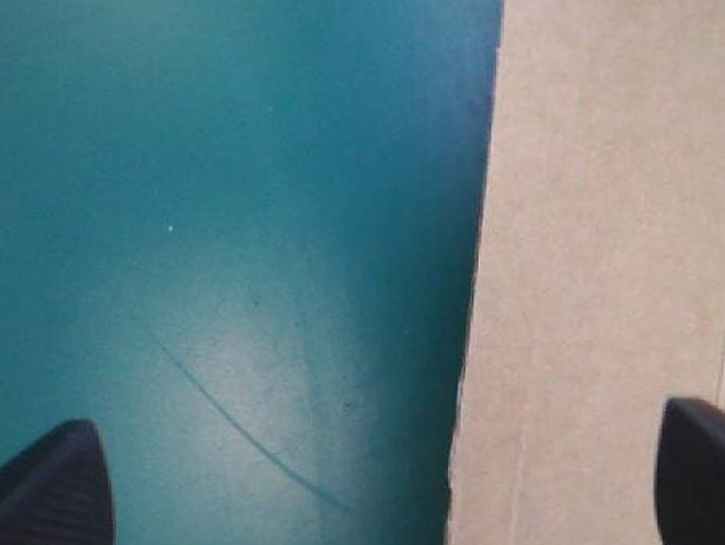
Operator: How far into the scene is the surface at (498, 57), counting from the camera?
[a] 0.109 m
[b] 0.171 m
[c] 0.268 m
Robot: [c]
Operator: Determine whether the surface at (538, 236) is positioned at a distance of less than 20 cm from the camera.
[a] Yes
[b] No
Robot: [b]
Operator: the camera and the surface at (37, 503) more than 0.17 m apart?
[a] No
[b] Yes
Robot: [a]
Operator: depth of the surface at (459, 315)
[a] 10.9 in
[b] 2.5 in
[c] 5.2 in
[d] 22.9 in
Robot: [a]
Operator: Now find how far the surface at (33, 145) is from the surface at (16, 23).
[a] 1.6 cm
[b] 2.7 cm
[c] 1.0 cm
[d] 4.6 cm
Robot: [d]
